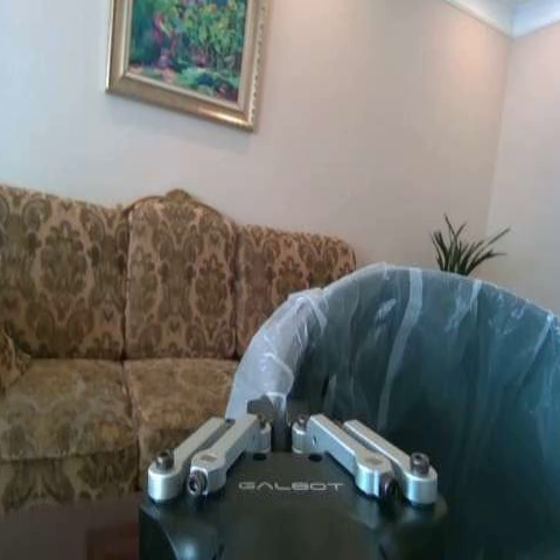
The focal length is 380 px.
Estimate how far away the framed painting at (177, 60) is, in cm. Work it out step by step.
Actual span ≈ 80.0 cm
Edges: (109, 57), (261, 65)
Apparent span = √((261 - 109)² + (65 - 57)²) = 152 px
Distance from the camera = focal length × actual span / apparent span = 380 × 80.0 / 152 = 200.0 cm
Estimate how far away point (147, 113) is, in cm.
194.9
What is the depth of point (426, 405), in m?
0.295
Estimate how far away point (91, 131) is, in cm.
184.2
